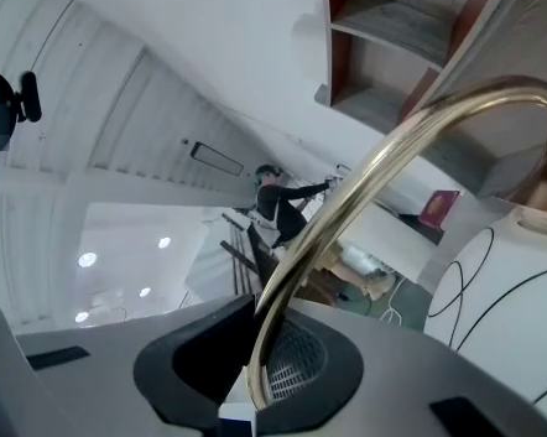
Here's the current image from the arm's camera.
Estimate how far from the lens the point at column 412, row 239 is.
42.6 inches

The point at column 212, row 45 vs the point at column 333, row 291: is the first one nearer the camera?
Yes

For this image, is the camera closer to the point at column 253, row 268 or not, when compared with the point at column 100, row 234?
No

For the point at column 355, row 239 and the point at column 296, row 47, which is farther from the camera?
The point at column 355, row 239

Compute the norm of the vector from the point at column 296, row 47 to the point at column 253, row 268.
189.0 inches

